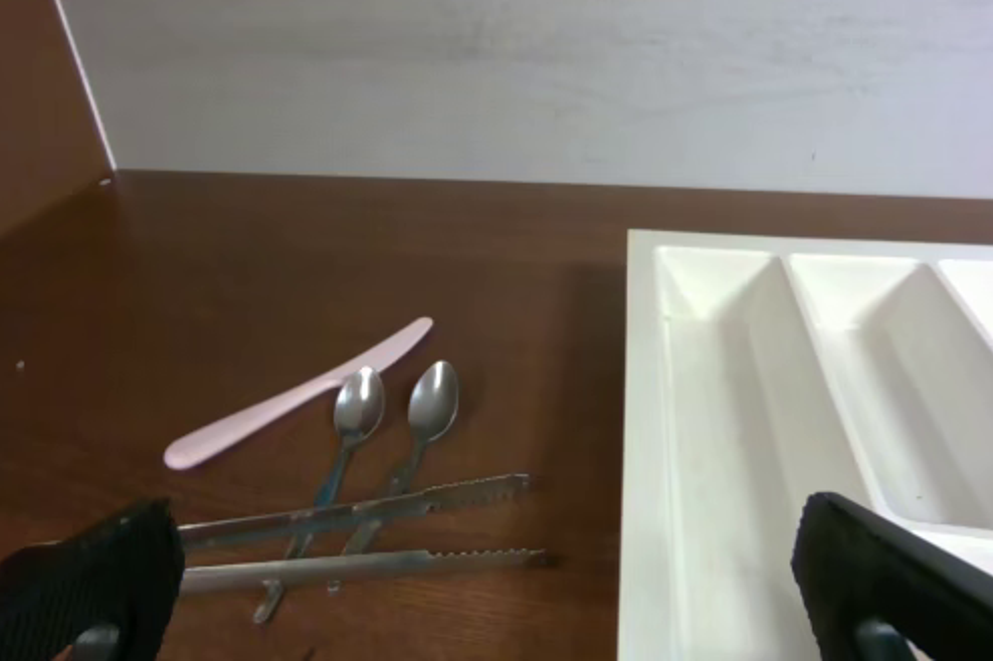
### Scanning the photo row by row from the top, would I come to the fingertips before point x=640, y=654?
Yes.

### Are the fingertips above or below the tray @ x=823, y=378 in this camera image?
In the camera image, the fingertips are below the tray @ x=823, y=378.

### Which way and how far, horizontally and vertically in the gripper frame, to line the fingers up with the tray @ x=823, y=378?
The sideways and vertical offset from the gripper's axis to the tray @ x=823, y=378 is 155 mm right and 94 mm down.

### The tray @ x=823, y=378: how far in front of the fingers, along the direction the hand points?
The approach-axis offset between the TCP and the tray @ x=823, y=378 is 187 mm.

